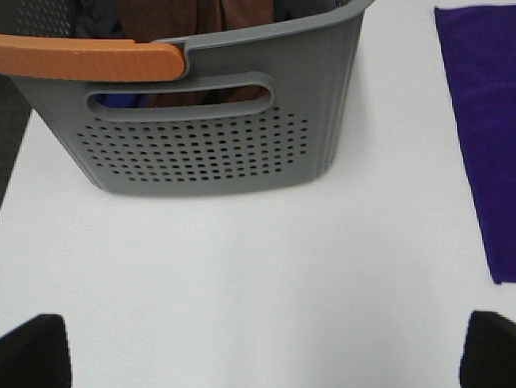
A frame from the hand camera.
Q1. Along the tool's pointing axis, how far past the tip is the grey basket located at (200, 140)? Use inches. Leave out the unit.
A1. 11.0

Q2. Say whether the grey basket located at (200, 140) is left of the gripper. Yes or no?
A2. yes

